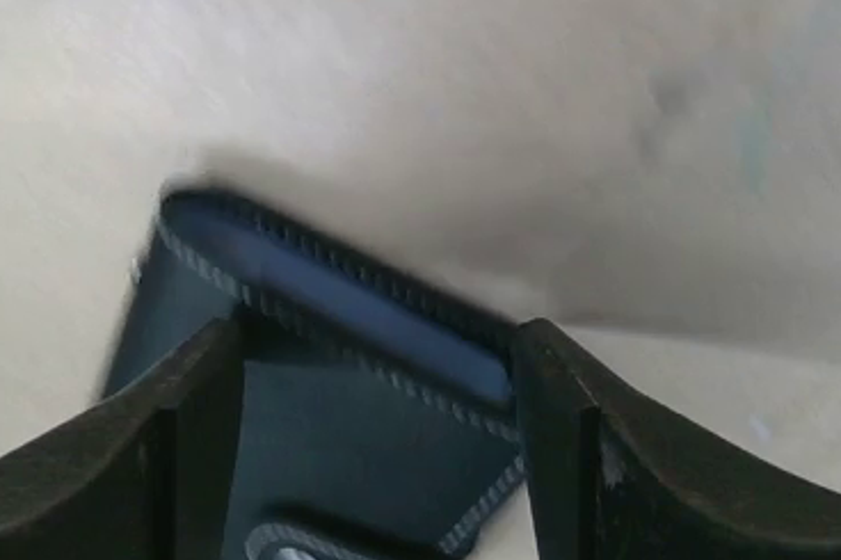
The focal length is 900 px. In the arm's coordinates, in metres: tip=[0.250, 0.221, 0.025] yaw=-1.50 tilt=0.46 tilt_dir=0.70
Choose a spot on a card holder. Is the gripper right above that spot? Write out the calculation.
Card holder: pixel (378, 446)
Spot straight below the gripper: (378, 338)
Gap right in the image ≈ 0.001 m
Gap up in the image ≈ -0.020 m
Image right, in the arm's axes = (cos(yaw), sin(yaw)) = (cos(-1.50), sin(-1.50)) = (0.071, -0.997)
Image up, in the arm's axes = (-sin(yaw), cos(yaw)) = (0.997, 0.071)
Move = gap right × image right + gap up × image up = 0.001 × (0.071, -0.997) + (-0.020) × (0.997, 0.071) = (-0.020, -0.002) m
Target = tip + move = (0.250, 0.221) + (-0.020, -0.002) = (0.230, 0.219) m
Distance to move = √((-0.020)² + (-0.002)²) = 0.02010 m
Lined up (within 0.02 m)? 0.02010 ≥ 0.02, so no
